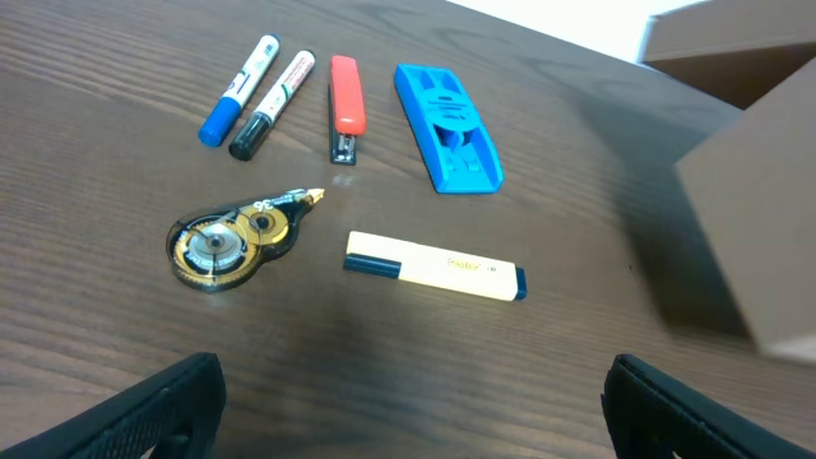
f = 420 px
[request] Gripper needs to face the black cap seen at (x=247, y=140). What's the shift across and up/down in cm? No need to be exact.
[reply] Left by 11 centimeters / up by 0 centimeters
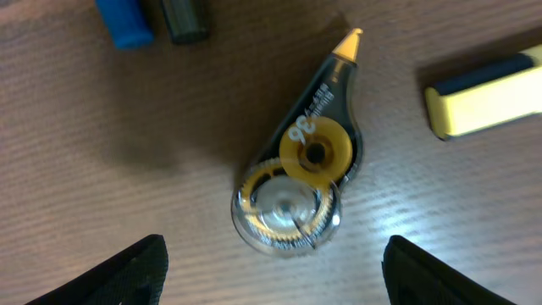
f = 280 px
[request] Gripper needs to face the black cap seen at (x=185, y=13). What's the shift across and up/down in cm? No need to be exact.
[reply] Left by 3 centimeters / up by 7 centimeters
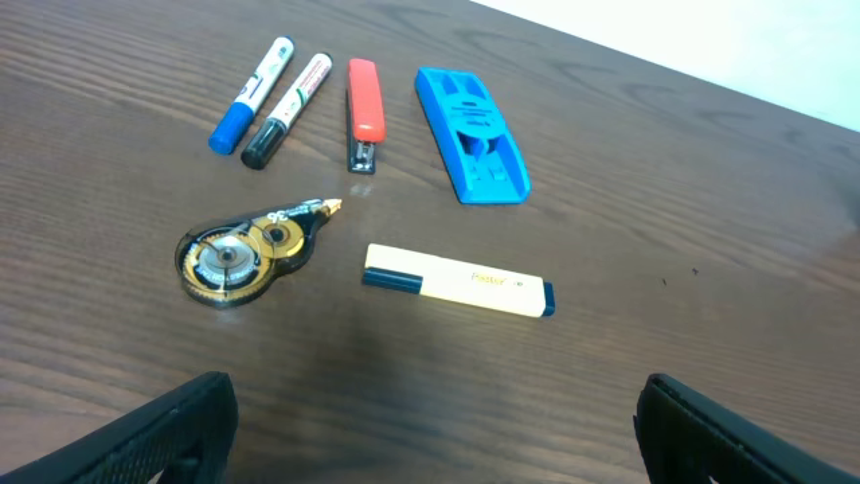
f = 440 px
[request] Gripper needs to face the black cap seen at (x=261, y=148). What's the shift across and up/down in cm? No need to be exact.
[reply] Left by 11 centimeters / up by 0 centimeters
